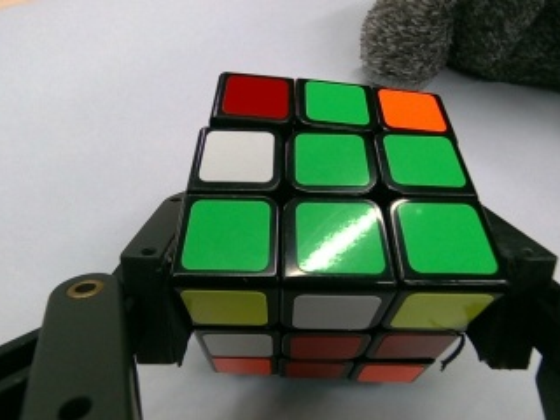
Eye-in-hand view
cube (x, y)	(328, 209)
